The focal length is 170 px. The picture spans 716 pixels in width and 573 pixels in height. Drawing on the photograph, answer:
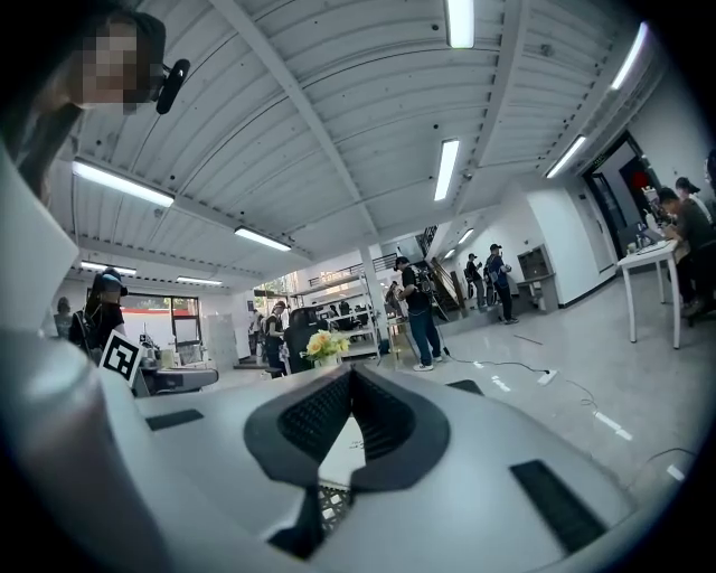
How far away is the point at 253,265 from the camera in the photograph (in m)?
4.309

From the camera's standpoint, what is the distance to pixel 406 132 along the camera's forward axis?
158.8 centimetres

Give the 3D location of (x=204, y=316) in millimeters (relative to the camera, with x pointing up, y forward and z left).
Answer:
(-1052, 4216, 4739)

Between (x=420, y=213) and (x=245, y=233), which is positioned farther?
(x=420, y=213)

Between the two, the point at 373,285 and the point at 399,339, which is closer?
the point at 399,339

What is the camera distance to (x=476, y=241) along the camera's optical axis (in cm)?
453.4

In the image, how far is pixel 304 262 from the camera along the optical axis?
473.0cm

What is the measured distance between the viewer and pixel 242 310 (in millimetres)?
5332

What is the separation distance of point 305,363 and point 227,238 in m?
2.951

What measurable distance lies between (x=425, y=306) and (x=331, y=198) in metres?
2.235

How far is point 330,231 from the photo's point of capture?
3.635m

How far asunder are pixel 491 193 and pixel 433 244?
2118 mm

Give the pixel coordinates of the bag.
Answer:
[340, 448]

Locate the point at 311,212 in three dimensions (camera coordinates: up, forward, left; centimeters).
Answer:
(125.7, 281.8, 76.6)

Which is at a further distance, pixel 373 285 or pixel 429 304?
pixel 373 285

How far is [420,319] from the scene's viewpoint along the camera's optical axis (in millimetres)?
2279

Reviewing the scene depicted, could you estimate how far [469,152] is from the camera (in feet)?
6.271

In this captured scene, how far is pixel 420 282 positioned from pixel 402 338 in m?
1.498
